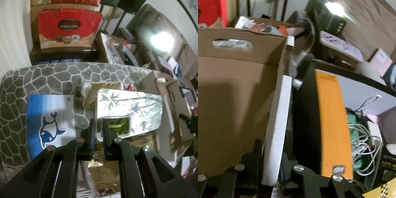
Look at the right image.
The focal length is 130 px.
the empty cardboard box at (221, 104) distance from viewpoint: 14 cm
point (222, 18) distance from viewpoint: 42 cm
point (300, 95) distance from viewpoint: 19 cm
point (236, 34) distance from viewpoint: 15 cm
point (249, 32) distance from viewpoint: 15 cm
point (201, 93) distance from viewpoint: 14 cm
